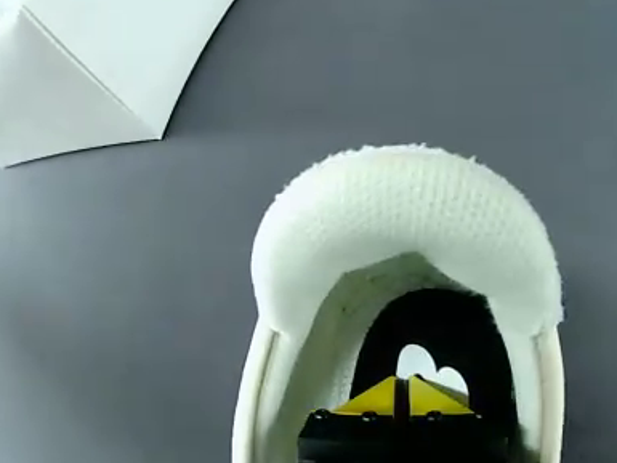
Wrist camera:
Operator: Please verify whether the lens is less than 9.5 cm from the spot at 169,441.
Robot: no
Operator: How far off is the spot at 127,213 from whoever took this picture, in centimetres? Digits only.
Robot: 19.9
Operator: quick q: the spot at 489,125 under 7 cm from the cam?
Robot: no
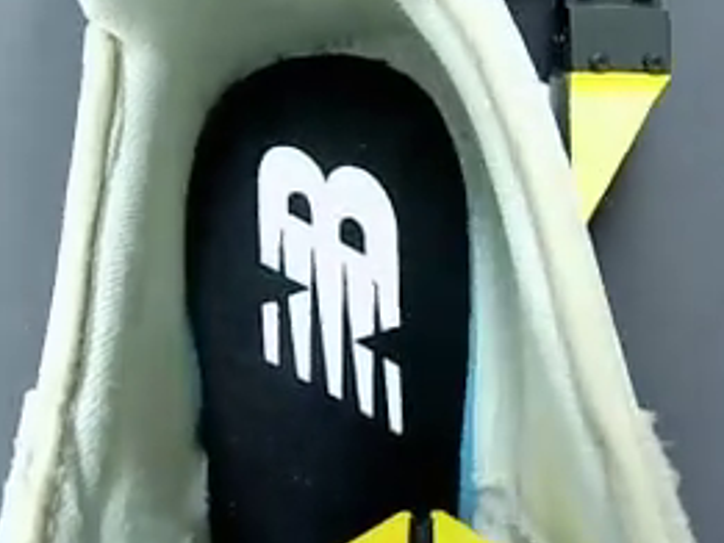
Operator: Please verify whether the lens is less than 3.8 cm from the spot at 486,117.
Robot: no
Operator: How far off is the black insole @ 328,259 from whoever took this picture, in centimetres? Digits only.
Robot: 11.5
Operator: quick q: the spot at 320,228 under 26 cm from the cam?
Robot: yes
